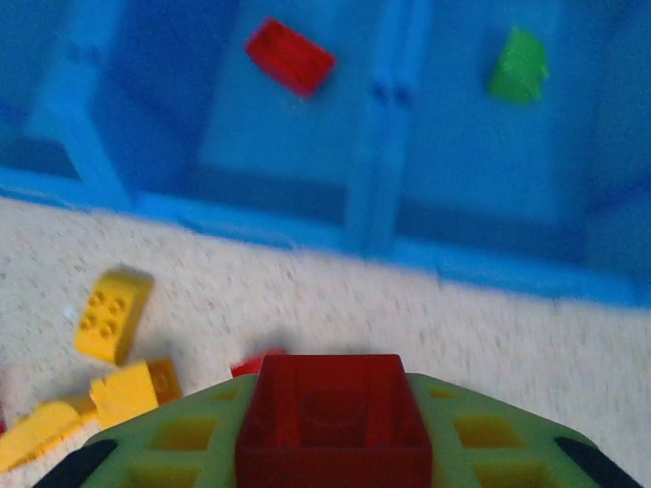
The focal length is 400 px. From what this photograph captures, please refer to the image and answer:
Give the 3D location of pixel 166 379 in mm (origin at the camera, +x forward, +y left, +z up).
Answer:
(258, 105, -86)

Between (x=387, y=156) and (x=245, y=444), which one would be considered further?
(x=387, y=156)

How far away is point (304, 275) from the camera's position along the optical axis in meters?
0.277

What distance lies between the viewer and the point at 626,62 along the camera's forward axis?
252 mm

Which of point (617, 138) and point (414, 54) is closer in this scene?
point (414, 54)

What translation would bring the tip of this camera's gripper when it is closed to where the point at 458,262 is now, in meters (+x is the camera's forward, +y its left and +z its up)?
(0.118, -0.068, 0.027)

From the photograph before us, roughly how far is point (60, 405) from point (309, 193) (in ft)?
0.690

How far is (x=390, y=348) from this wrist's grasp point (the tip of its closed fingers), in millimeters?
176

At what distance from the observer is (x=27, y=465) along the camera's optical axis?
272 mm

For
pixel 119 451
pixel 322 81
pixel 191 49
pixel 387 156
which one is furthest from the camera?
pixel 322 81

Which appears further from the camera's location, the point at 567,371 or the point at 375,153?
the point at 567,371

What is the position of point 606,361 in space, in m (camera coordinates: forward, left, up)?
(0.246, -0.175, -0.071)

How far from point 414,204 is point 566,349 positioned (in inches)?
5.24

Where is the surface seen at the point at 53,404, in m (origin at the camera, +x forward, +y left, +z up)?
(0.247, 0.172, -0.098)

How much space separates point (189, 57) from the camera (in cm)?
26.6

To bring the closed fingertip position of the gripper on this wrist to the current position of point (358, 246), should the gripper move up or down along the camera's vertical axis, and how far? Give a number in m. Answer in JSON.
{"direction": "up", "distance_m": 0.035}

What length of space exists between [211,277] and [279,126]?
121mm

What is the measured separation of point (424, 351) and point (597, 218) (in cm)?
13.9

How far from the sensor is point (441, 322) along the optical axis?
261mm

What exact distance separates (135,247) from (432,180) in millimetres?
221

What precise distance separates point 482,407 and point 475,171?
0.231 meters

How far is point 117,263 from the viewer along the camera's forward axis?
293 mm

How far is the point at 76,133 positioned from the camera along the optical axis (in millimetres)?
199

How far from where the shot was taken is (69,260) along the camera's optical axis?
0.298 m

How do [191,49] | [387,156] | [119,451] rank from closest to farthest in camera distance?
[119,451] → [387,156] → [191,49]

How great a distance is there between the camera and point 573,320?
9.94 inches

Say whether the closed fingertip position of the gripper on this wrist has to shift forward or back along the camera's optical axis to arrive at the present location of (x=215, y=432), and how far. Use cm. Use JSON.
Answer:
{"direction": "back", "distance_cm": 2.8}
